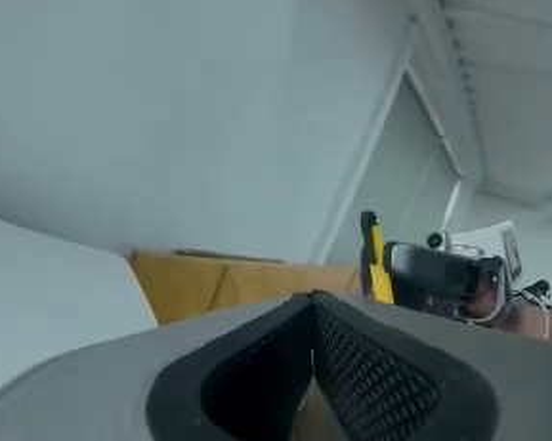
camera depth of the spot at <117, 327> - 50.2 cm.
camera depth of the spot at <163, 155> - 88.4 cm.
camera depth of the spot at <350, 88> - 138.7 cm.
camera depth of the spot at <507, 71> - 172.1 cm.
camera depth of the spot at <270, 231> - 139.0 cm.
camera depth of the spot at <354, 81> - 138.1 cm.
